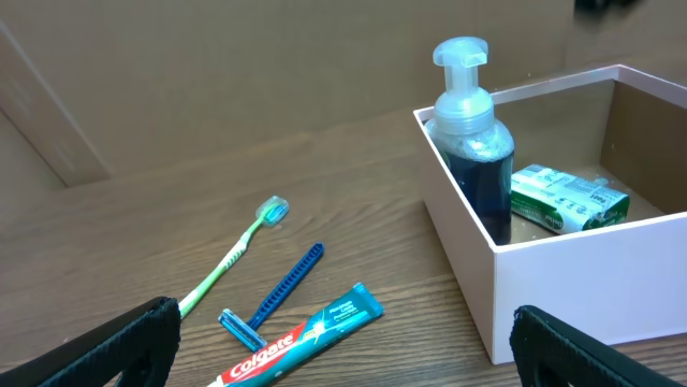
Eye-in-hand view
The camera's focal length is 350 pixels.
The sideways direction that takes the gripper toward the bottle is right.
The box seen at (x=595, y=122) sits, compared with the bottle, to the right in the photo.
